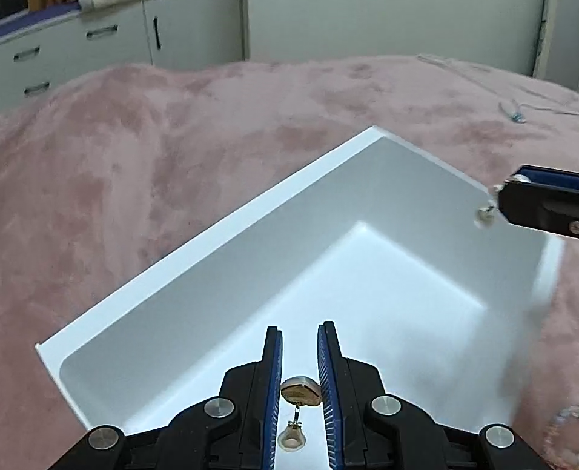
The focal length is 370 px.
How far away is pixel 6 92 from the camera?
1188 mm

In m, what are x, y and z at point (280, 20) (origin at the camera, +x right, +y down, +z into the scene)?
(-0.028, -0.657, 1.005)

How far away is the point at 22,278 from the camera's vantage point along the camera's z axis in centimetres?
23.7

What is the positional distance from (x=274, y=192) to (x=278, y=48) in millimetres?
1015

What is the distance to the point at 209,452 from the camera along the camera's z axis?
0.214 feet

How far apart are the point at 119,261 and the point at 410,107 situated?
1.439 feet

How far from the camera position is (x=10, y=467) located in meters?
0.15

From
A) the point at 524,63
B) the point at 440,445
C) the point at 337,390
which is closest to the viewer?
the point at 440,445

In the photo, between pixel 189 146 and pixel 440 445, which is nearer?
pixel 440 445

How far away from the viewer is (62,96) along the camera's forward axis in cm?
44.0

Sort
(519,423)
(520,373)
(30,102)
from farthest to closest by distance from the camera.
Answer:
(30,102)
(519,423)
(520,373)

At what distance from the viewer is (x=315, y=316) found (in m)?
0.28

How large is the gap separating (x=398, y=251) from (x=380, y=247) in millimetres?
19

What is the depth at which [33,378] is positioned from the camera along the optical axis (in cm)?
19.3

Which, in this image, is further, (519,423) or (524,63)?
(524,63)

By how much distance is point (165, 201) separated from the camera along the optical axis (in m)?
0.36

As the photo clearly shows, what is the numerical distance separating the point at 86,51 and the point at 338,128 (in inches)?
50.92

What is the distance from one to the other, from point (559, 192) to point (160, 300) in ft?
0.60

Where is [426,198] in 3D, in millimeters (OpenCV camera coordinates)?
(116, -31, 300)

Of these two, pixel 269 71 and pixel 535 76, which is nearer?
pixel 269 71

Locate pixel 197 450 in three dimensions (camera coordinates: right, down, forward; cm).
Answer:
(-1.8, 4.2, 6.2)

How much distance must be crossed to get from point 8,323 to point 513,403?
324 millimetres

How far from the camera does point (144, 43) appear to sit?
124.1 cm
